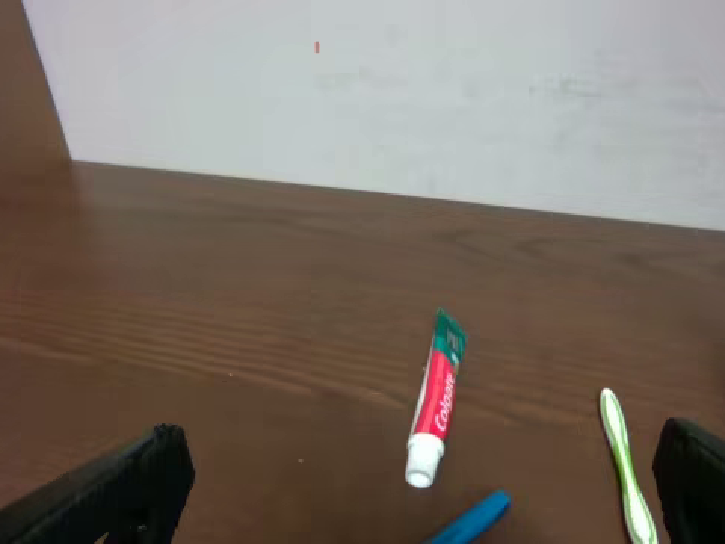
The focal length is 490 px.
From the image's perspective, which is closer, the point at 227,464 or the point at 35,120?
the point at 227,464

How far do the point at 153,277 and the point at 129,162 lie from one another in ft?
1.003

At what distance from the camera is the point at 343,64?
21.96 inches

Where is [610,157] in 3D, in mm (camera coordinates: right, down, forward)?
(286, -131, 537)

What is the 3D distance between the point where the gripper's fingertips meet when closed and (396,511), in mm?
193

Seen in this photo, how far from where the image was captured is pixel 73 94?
66.0 cm

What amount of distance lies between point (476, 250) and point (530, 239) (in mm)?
71

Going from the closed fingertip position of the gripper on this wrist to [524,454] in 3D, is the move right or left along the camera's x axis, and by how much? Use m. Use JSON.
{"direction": "right", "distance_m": 0.091}

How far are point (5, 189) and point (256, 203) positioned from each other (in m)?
0.302

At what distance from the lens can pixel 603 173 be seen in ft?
1.798

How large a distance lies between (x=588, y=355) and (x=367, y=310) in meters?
0.181

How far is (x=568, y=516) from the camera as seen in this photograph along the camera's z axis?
0.255 meters

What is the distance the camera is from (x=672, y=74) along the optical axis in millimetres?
478

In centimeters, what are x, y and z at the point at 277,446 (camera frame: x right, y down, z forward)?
(-5.0, 10.5, 30.1)

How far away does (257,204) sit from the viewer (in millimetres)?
600

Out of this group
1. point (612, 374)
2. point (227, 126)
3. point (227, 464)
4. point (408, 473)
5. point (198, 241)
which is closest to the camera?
point (408, 473)

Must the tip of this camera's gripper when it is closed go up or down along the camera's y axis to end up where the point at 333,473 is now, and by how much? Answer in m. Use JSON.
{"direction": "down", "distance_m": 0.082}

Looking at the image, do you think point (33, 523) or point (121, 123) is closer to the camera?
point (33, 523)

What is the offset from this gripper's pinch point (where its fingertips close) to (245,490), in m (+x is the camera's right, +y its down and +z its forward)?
(-0.073, 0.086, 0.182)

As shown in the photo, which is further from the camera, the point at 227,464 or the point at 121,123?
the point at 121,123

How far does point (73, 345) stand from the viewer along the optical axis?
38.4 cm

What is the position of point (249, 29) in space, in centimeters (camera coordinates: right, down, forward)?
(-12.5, -27.2, 56.3)

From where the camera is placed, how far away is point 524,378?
1.137 feet

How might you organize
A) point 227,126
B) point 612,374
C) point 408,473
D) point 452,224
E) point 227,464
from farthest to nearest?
point 227,126
point 452,224
point 612,374
point 227,464
point 408,473

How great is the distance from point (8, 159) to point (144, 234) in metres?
0.243

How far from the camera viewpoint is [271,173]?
2.139ft

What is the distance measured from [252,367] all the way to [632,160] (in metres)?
0.467
